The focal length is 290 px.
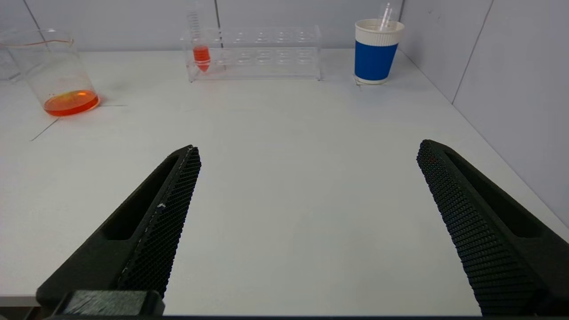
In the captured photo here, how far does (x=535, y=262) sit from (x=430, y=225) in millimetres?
214

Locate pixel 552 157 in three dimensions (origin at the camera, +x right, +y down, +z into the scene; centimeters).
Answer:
(25.8, -0.7, 27.8)

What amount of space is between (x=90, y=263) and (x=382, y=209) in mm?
255

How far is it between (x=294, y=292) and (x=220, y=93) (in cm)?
35.9

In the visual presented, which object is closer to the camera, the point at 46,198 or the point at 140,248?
the point at 140,248

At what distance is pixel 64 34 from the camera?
0.411 metres

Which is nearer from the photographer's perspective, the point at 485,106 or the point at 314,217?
the point at 314,217

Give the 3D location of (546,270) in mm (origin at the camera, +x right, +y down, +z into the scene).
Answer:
(59, 24, 66)

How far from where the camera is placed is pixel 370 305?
0.209 meters

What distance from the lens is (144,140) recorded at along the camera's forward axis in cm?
37.8

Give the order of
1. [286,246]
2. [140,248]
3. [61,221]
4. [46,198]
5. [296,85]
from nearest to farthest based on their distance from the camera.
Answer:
[140,248] < [286,246] < [61,221] < [46,198] < [296,85]

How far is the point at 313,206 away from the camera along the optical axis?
285 millimetres

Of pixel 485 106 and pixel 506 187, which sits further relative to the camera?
pixel 485 106

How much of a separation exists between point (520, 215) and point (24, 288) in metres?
0.313

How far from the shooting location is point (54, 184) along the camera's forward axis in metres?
0.314

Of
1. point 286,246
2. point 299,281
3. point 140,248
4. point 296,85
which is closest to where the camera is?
point 140,248

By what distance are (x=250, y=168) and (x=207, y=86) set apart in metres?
0.239

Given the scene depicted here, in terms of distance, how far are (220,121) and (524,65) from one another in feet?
1.207

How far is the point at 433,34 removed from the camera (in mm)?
497

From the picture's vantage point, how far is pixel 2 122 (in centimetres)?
41.6

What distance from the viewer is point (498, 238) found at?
2.96 inches

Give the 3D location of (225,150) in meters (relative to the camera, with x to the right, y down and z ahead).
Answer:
(-0.075, -0.016, 0.358)

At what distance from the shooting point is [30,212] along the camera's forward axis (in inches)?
11.10
